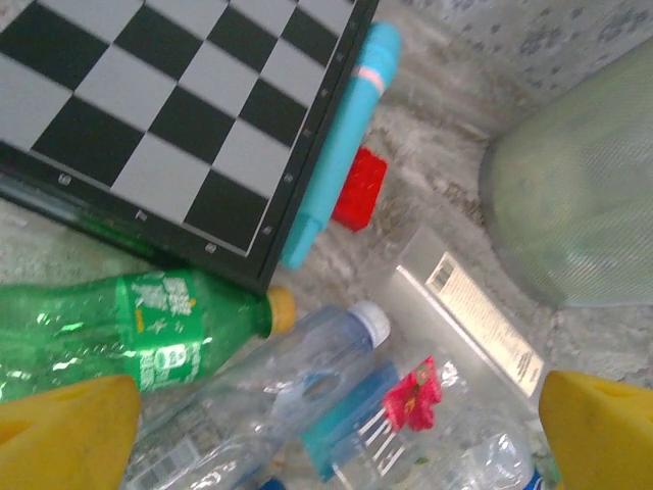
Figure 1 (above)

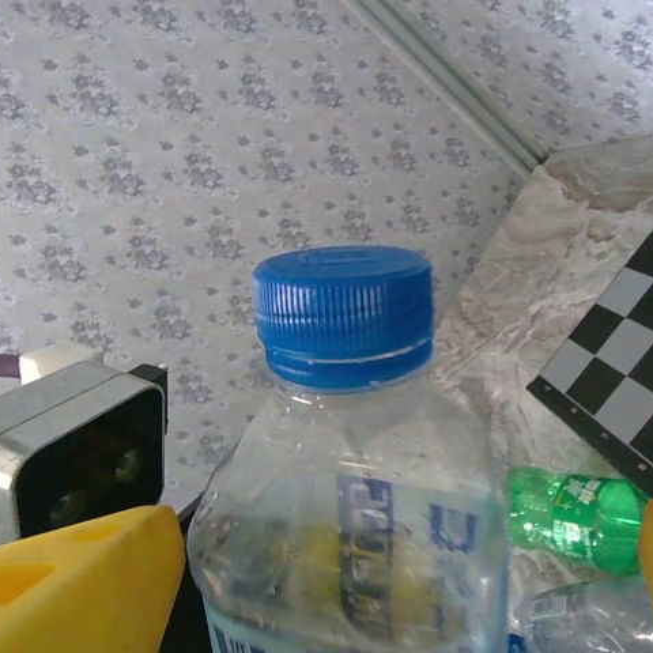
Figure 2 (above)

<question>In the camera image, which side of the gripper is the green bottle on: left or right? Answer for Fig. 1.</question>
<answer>left</answer>
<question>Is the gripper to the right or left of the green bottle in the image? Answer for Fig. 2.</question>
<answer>left</answer>
